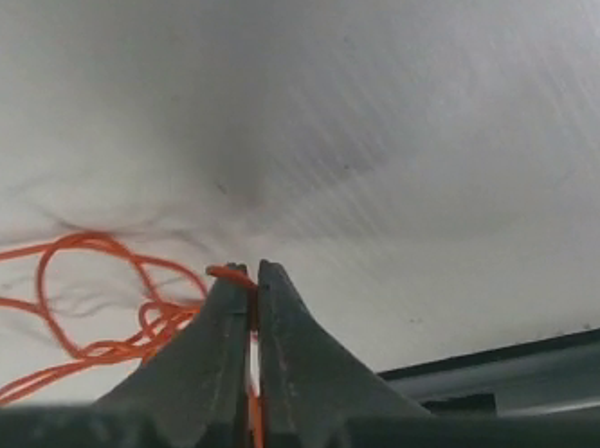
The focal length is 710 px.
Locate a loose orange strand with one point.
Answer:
(123,331)

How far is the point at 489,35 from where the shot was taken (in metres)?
0.11

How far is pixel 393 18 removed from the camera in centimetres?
11.2

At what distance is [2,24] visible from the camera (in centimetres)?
11.9

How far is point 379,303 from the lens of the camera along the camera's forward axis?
179 mm

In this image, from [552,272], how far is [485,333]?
0.101ft

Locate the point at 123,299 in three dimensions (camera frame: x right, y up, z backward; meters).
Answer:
(-0.048, -0.020, -0.189)

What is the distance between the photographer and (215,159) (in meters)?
0.14

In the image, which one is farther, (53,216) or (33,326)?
(33,326)

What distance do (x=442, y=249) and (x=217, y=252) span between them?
52 millimetres

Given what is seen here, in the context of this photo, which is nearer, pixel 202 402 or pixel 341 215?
pixel 202 402

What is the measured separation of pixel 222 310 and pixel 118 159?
4.9cm

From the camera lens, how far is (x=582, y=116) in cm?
12.5

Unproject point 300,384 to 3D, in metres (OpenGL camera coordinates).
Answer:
(0.000, -0.019, -0.085)

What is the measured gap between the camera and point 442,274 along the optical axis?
0.548ft

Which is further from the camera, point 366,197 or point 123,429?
point 366,197

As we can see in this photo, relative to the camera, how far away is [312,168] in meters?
0.14
